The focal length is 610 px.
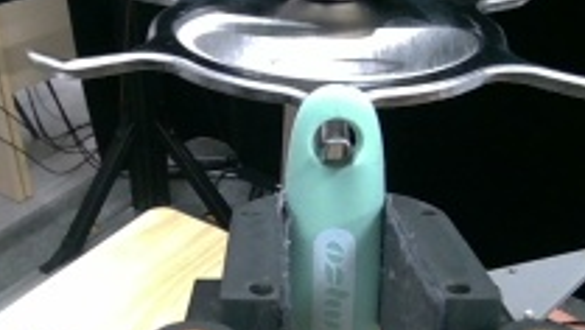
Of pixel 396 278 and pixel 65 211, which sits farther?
pixel 65 211

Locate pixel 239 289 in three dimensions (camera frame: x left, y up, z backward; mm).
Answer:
(7, -16, -78)

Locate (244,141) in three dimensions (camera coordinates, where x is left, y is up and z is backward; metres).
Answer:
(0.139, 0.067, -1.777)

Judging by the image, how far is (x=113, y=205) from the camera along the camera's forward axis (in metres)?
1.79

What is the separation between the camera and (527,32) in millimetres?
1137

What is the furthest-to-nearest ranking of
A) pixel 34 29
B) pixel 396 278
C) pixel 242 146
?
pixel 242 146 > pixel 34 29 > pixel 396 278

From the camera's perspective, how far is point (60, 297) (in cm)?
60.0

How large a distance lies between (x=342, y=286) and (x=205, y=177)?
59.65 inches

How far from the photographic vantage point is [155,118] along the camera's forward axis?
1559 millimetres

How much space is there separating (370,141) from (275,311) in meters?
0.04

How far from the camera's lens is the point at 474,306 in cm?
7.6

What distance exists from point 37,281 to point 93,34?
1.991ft

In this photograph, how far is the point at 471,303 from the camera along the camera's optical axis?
76 millimetres

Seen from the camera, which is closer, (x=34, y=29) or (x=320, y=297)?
(x=320, y=297)

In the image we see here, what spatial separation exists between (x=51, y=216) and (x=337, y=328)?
1697mm

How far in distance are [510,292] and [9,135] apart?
60.36 inches

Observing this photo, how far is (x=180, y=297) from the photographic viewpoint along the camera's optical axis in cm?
61.1

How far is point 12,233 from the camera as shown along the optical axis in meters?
1.59

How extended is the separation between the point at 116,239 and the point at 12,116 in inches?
42.31

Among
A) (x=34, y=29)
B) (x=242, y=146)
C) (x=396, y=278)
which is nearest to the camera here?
(x=396, y=278)

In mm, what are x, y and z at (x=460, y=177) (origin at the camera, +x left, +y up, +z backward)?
(-366, -29, -1342)

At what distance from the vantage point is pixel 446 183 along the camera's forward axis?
137.0cm
